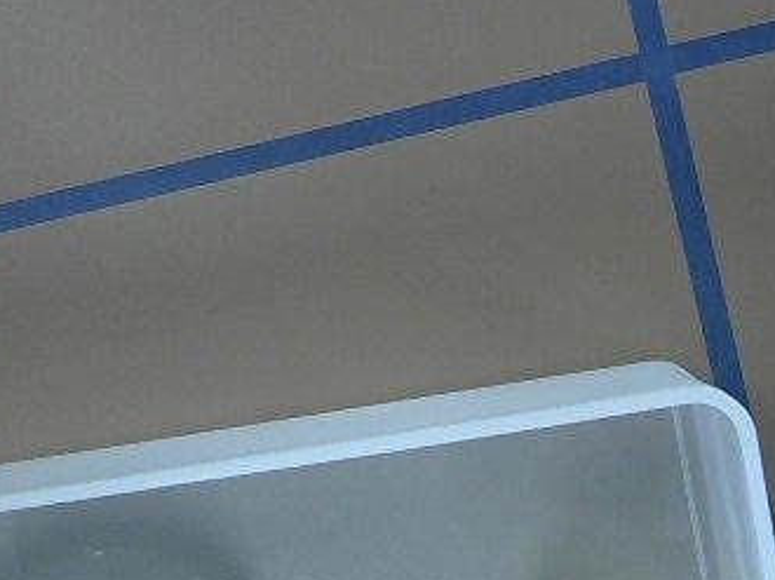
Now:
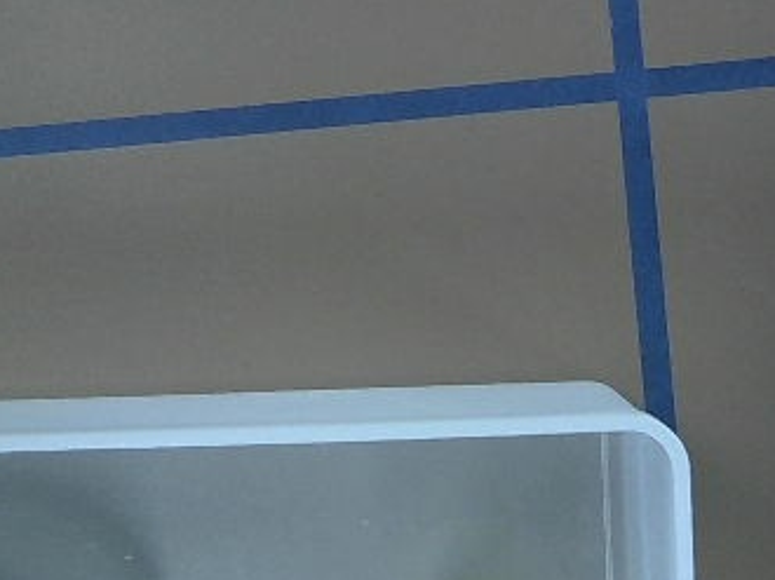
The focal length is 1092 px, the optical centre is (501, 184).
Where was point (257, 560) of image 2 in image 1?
[354, 574]
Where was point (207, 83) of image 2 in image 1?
[246, 119]
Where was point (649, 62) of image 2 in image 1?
[672, 38]
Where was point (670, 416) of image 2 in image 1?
[738, 386]
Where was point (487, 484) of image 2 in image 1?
[567, 475]
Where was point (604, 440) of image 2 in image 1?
[676, 416]
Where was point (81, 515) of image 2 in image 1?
[180, 551]
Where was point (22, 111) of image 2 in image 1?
[75, 170]
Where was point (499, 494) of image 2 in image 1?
[580, 483]
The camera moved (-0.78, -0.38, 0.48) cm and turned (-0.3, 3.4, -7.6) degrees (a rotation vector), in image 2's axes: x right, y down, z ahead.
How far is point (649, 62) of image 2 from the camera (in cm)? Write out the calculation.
Same point in image 1: (672, 38)
Lens distortion: small
With the camera's turn undone = (672, 38) rotated by (0.3, -3.4, 7.6) degrees = (624, 53)
Disparity in x = 624 - 649 = -25 px
Pixels from centre = 624 - 501 = 123 px
Depth = (focal length * move right - pixels from centre * move ahead) / disparity = (1092 * (-0.78) - 123 * 0.48) / (-25) = (-851.76 - 59.04) / (-25) = -910.8 / (-25) = 36.4 cm
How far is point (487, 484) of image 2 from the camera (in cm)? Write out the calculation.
Same point in image 1: (567, 475)
Lens distortion: small
With the camera's turn undone = (567, 475) rotated by (0.3, -3.4, 7.6) degrees = (464, 471)
Disparity in x = 464 - 487 = -23 px
Pixels from centre = 464 - 501 = -37 px
Depth = (focal length * move right - pixels from centre * move ahead) / disparity = (1092 * (-0.78) - (-37) * 0.48) / (-23) = (-851.76 - (-17.76)) / (-23) = -834 / (-23) = 36.3 cm
